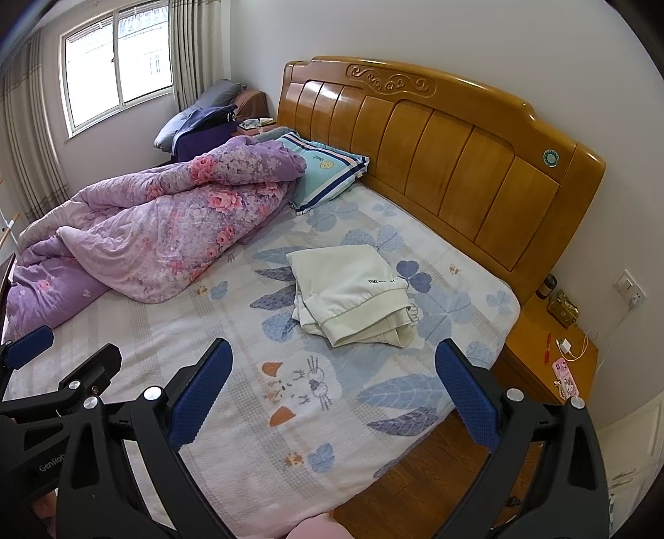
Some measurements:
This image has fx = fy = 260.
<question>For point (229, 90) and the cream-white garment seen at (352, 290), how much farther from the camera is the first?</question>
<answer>1.122 m.</answer>
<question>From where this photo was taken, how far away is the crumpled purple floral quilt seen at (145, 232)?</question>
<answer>0.711 m.</answer>
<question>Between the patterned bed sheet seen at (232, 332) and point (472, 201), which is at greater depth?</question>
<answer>Point (472, 201).</answer>
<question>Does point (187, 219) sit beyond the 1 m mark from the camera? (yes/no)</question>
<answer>No.</answer>
